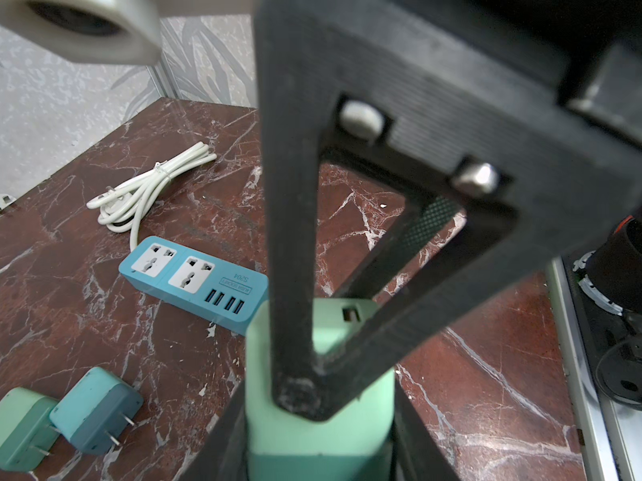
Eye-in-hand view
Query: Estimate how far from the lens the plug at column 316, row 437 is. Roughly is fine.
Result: 71 millimetres
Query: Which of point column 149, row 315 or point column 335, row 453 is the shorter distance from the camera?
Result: point column 335, row 453
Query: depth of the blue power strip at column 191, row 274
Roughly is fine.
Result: 274 millimetres
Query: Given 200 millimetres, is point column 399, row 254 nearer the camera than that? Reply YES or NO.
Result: YES
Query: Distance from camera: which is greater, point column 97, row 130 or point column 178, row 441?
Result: point column 97, row 130
